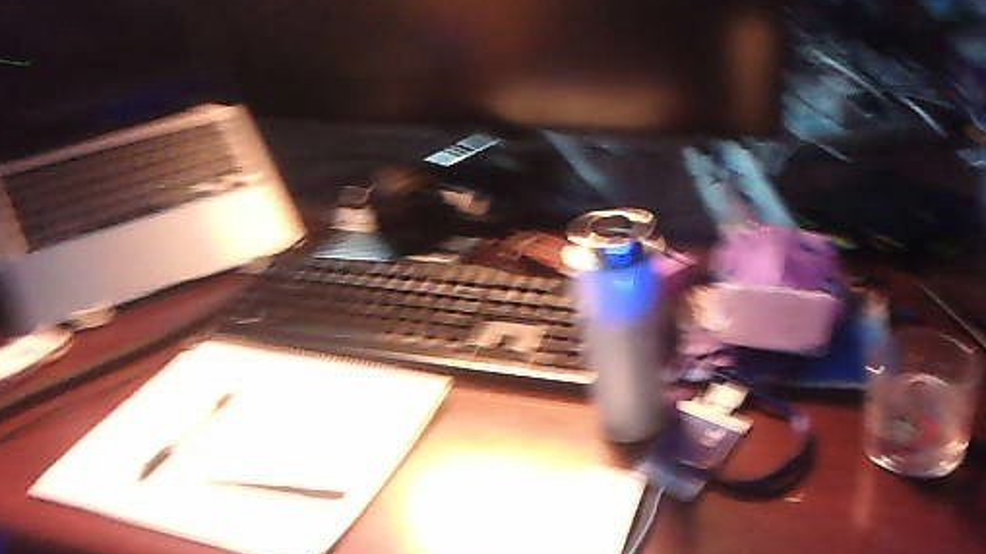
<question>If the wrist camera were aimed at the cup, which way should it pan to aim at the notepad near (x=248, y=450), right or left?</question>
<answer>Left</answer>
<question>If the cup started tipping sideways toward the notepad, which side of the cup, right or left as the camera sees it, would need a brace?</question>
<answer>Left</answer>
